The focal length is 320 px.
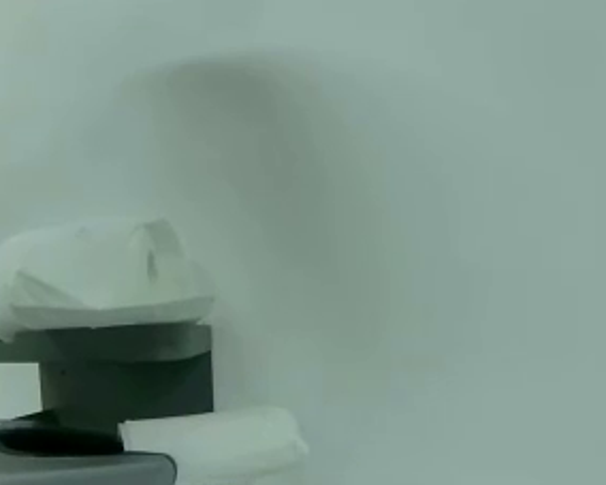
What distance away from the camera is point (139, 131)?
289 mm

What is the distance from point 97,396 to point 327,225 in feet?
0.80

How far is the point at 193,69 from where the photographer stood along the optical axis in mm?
314

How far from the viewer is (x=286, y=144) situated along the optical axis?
294 mm

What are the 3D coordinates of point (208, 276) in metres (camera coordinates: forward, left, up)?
(0.253, 0.076, -0.026)

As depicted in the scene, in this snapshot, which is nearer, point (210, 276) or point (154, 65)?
point (210, 276)

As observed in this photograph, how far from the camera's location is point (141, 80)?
0.31 metres

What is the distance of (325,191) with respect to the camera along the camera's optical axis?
283 millimetres

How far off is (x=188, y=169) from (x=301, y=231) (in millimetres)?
114

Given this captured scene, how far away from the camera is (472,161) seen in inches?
12.10

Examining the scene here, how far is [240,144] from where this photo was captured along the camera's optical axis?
0.29 meters

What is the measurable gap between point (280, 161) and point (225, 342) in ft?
0.53

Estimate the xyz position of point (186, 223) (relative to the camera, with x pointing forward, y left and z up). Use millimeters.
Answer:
(265, 96, 19)

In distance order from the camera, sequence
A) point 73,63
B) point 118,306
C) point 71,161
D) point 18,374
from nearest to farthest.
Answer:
point 118,306 < point 18,374 < point 71,161 < point 73,63

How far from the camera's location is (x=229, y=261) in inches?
10.17

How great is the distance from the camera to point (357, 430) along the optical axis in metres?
0.23

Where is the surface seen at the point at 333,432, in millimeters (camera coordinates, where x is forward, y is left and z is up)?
(226, -30, -145)

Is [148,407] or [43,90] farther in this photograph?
[43,90]

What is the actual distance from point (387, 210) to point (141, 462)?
256 mm

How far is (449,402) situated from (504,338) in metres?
0.07

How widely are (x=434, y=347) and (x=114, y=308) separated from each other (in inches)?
9.37

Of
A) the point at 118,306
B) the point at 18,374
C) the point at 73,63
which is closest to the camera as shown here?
the point at 118,306
